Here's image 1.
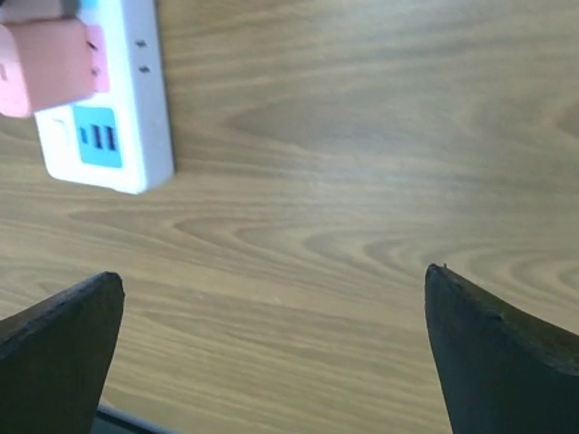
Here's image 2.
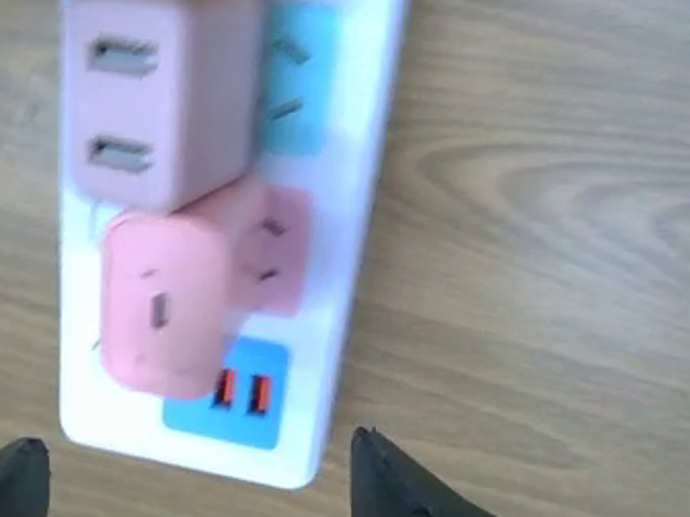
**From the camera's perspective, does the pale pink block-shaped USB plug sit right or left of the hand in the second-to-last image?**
left

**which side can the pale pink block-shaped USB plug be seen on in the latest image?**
left

